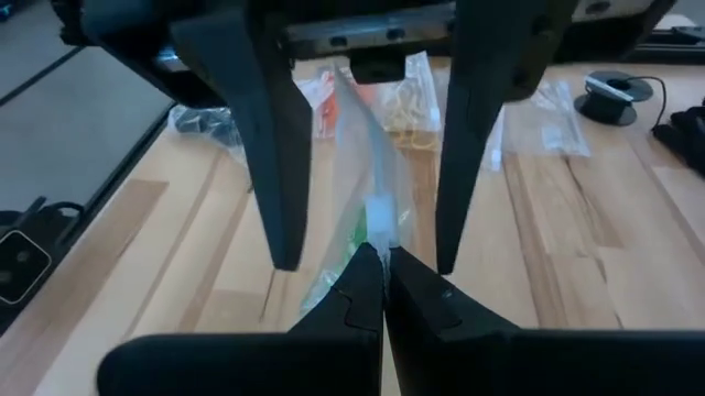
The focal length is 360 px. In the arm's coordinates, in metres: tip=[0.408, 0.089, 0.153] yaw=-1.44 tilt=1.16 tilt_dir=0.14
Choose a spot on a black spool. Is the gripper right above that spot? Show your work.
Black spool: at (615, 91)
Spot straight below the gripper: below the picture
Offset right in the picture ≈ 0.289 m
Offset up in the picture ≈ 0.306 m
Picture right, in the arm's axes = (cos(yaw), sin(yaw)) = (cos(-1.44), sin(-1.44)) = (0.130, -0.991)
Picture up, in the arm's axes = (-sin(yaw), cos(yaw)) = (0.991, 0.130)
Move = offset right × picture right + offset up × picture up = 0.289 × (0.130, -0.991) + 0.306 × (0.991, 0.130) = (0.341, -0.247) m
New position = tip + move = (0.408, 0.089) + (0.341, -0.247) = (0.749, -0.158) m
Distance to move = √(0.341² + (-0.247)²) = 0.421 m
Lined up (within 0.02 m)? 0.421 ≥ 0.02, so no
